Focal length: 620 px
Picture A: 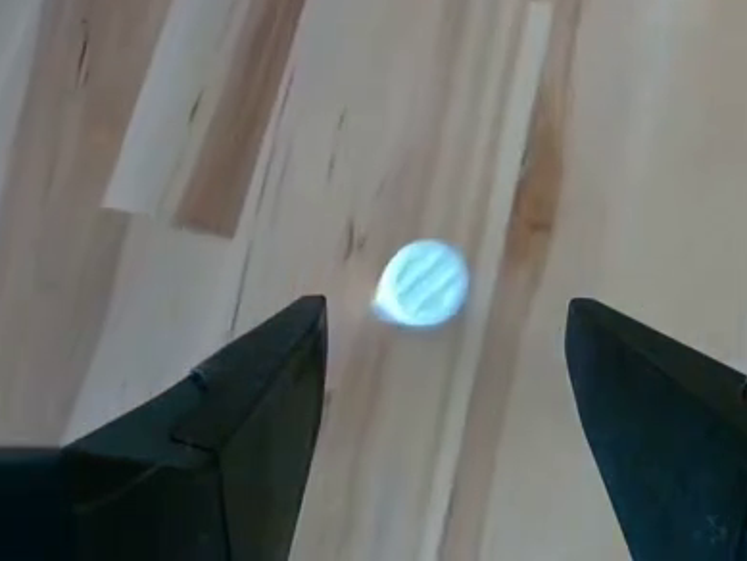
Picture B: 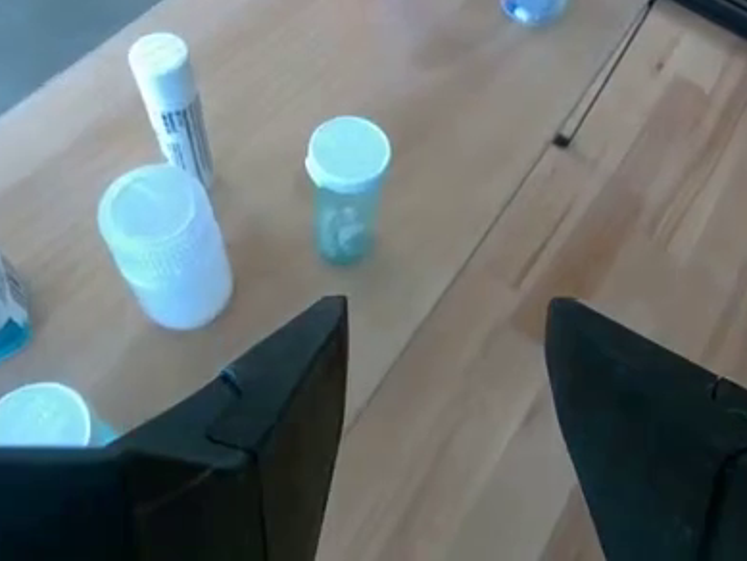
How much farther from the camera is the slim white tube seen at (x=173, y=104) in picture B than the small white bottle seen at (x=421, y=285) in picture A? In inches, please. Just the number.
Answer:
2.8
